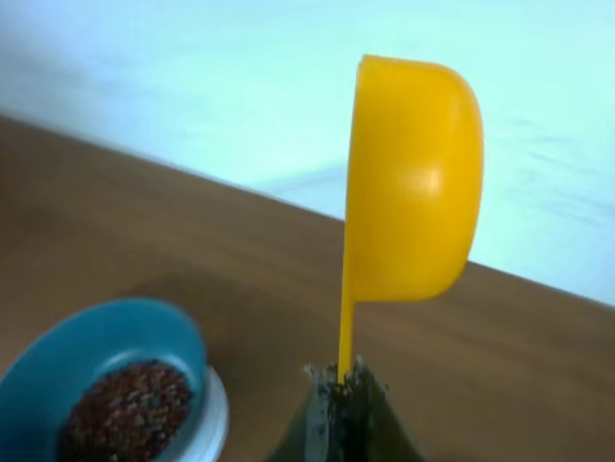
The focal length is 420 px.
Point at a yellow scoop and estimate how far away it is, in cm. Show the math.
Position in the image: (414, 169)
Opposite edges: (345, 218), (474, 225)
Apparent span = √((474 - 345)² + (225 - 218)²) = 129 px
True span ≈ 3.1 cm
Distance from the camera = focal length × true span / apparent span = 420 × 3.1 / 129 = 10.1 cm
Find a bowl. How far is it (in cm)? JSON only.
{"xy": [130, 331], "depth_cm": 39.6}
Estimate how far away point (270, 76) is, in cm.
47.9
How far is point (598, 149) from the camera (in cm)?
37.0
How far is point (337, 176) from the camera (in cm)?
54.3
